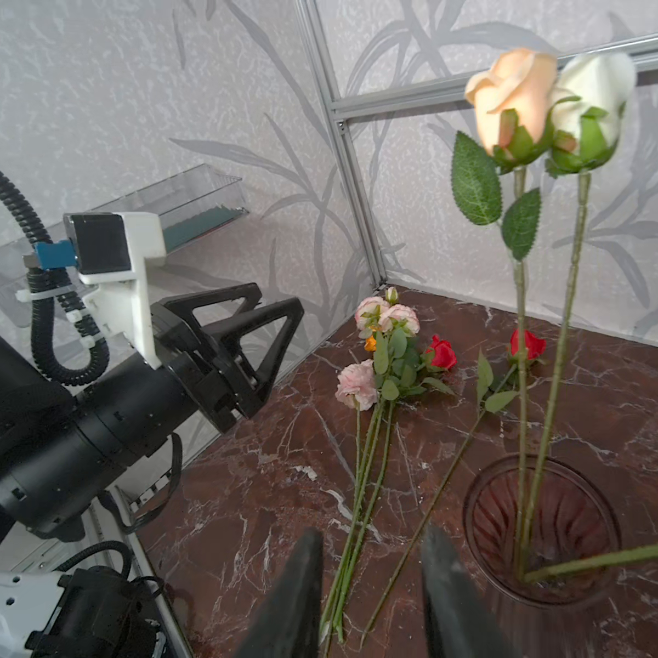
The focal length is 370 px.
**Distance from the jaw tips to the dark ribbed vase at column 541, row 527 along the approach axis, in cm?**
13.1 cm along the approach axis.

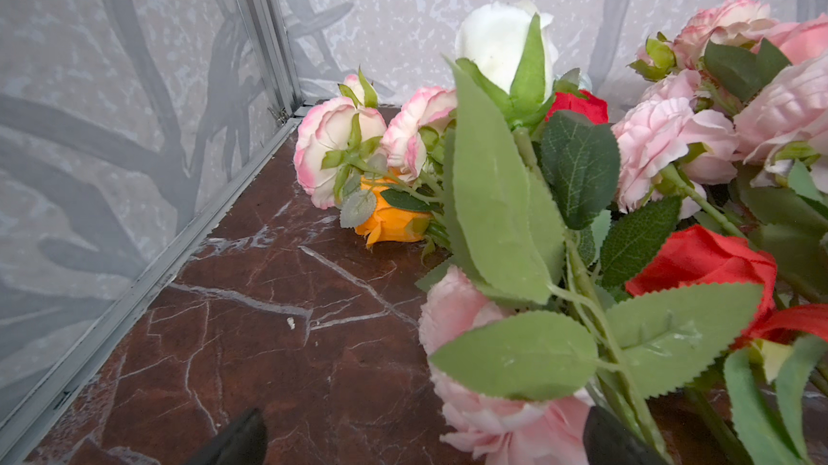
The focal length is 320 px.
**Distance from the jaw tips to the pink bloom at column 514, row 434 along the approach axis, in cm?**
0.5 cm along the approach axis.

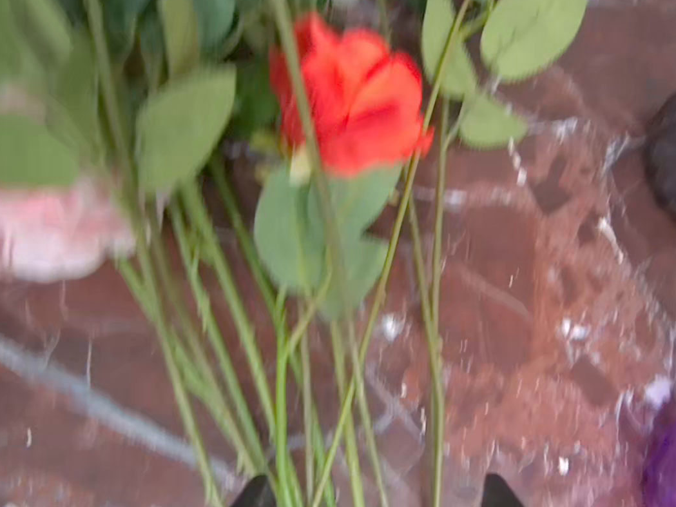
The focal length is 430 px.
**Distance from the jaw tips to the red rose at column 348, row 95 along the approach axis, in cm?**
12.6 cm along the approach axis.

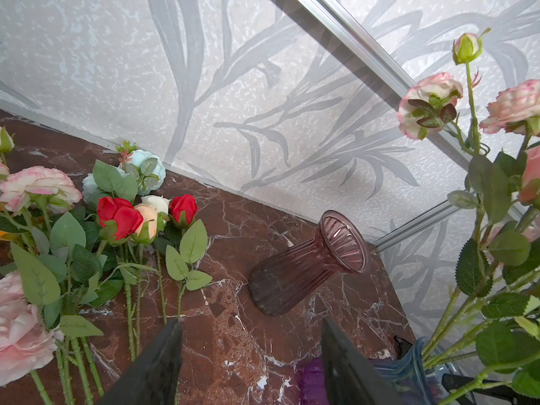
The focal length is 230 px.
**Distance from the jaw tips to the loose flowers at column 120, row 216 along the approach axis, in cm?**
20.5 cm along the approach axis.

